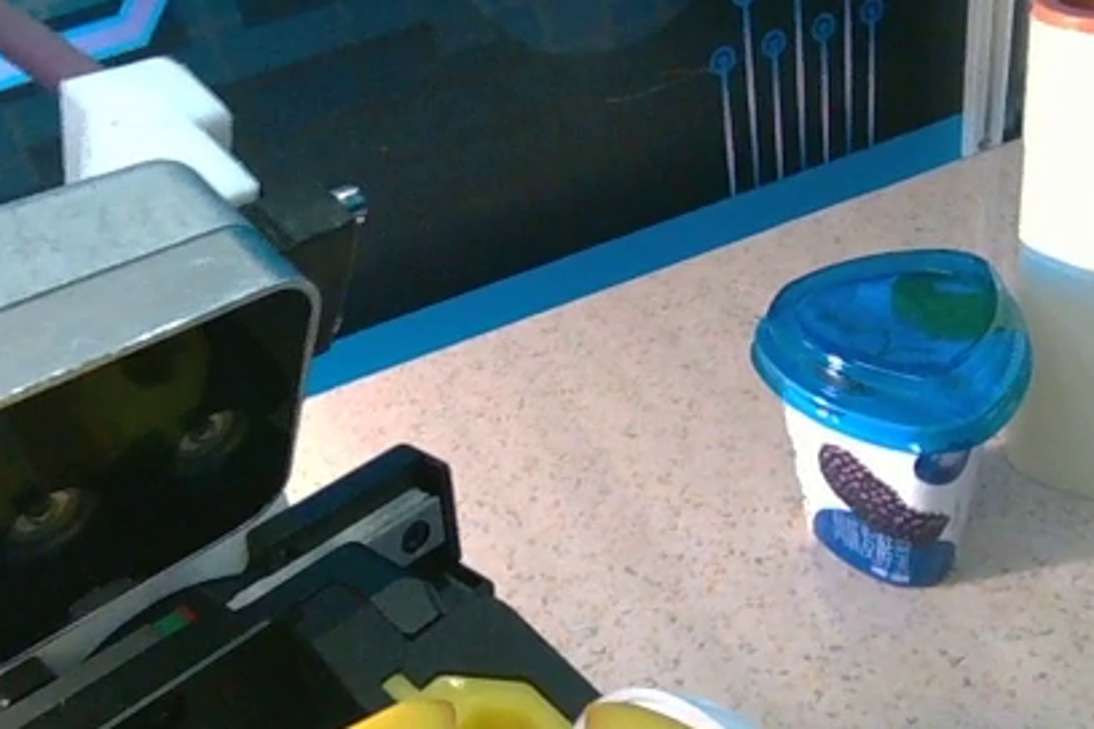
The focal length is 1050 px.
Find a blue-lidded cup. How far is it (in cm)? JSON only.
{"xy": [891, 352], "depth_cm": 37.7}
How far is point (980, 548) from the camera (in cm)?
42.6
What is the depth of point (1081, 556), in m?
0.41
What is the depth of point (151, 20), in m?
0.54
